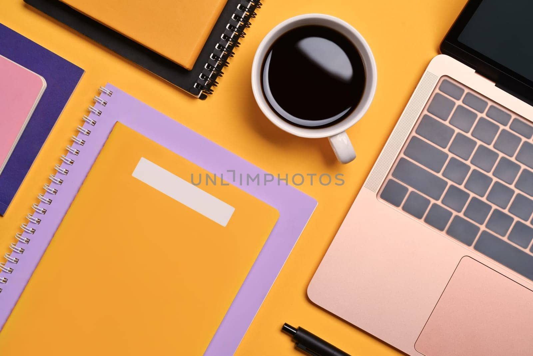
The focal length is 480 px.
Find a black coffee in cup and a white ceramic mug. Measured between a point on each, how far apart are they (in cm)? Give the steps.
Black coffee in cup: at (313, 76), depth: about 34.7 cm
White ceramic mug: at (346, 122), depth: about 32.7 cm
Gap in the image plane: about 4.1 cm
Depth gap = 34.7 - 32.7 = 2.0 cm
Distance = sqrt(gap in the image plane^2 + depth gap^2) = sqrt(4.1^2 + 2.0^2) = 4.6 cm
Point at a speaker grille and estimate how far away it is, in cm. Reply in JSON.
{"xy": [401, 131], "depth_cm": 36.1}
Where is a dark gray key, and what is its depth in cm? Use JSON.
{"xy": [419, 179], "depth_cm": 36.0}
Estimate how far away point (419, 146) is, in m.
0.361
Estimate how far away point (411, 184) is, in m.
0.360
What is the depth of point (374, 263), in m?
0.361
